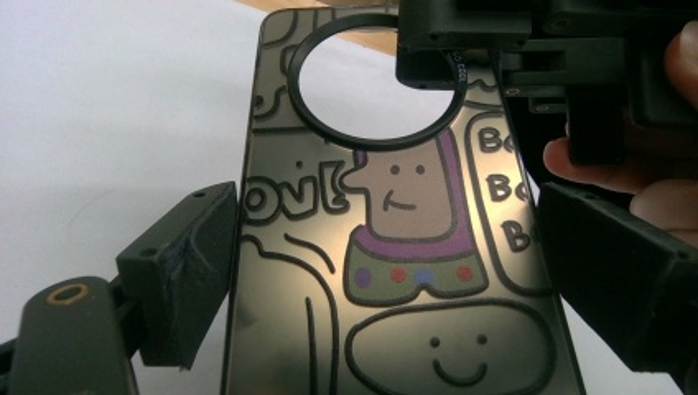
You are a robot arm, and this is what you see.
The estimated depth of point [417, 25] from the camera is 9.5 centimetres.
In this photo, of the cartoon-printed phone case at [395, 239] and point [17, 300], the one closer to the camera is the cartoon-printed phone case at [395, 239].
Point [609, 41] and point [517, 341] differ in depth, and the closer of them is point [517, 341].
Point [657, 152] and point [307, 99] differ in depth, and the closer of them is point [657, 152].
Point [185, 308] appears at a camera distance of 7.0 centimetres.
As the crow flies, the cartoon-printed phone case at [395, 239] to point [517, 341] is 3.5 centimetres.
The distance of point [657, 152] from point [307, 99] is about 21.2 centimetres.
